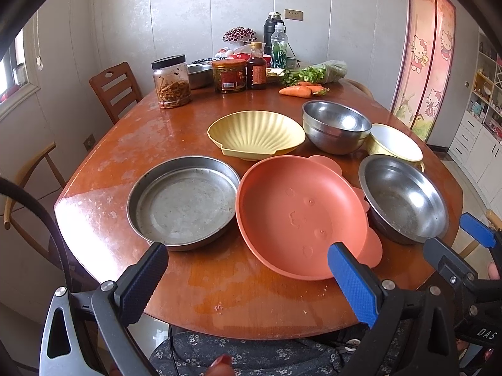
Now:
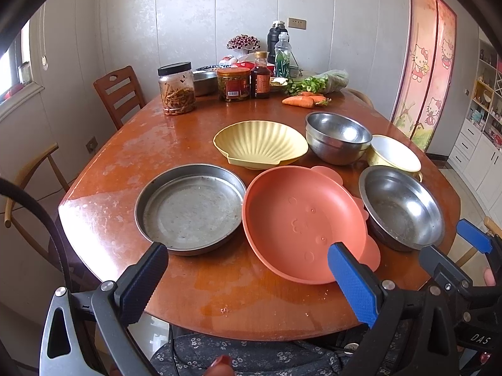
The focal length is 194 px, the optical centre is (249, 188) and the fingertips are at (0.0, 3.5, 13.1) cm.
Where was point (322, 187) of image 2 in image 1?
[321, 177]
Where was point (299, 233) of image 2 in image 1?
[297, 226]
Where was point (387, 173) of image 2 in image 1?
[388, 163]
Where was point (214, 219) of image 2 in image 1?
[208, 213]
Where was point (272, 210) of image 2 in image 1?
[268, 202]
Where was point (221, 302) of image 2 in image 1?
[216, 299]
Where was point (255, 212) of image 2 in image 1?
[250, 204]
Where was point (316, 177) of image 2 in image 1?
[314, 167]
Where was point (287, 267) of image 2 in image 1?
[284, 262]
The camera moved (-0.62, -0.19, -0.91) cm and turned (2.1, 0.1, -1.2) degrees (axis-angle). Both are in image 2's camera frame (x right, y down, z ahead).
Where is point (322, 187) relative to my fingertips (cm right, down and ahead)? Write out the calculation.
Same point in image 1: (321, 177)
Lens distortion: small
Without the rotation = (321, 177) rotated by (-2.1, -0.1, 1.2) degrees = (321, 186)
Parallax in x = 321 - 322 = -1 px, too small to triangulate
Depth by eye ≈ 23.9 cm
Right of the camera ≈ 9.5 cm
Down from the camera ≈ -0.1 cm
From the fingertips = (right, down, depth) - fingertips = (9.5, -0.1, 23.9) - (0.0, 3.5, 13.1) = (9.5, -3.6, 10.8) cm
If I closed now, would that point be between the fingertips? no
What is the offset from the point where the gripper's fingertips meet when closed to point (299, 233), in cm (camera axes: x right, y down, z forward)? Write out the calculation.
Same point in image 1: (297, 226)
Lens distortion: small
Without the rotation = (297, 226) rotated by (-2.1, -0.1, 1.2) degrees = (296, 234)
Parallax in x = 296 - 299 = -3 px, too small to triangulate
Depth by eye ≈ 20.3 cm
Right of the camera ≈ 5.4 cm
Down from the camera ≈ 4.9 cm
From the fingertips = (right, down, depth) - fingertips = (5.4, 4.9, 20.3) - (0.0, 3.5, 13.1) = (5.4, 1.4, 7.2) cm
If I closed now, would that point be between the fingertips? no
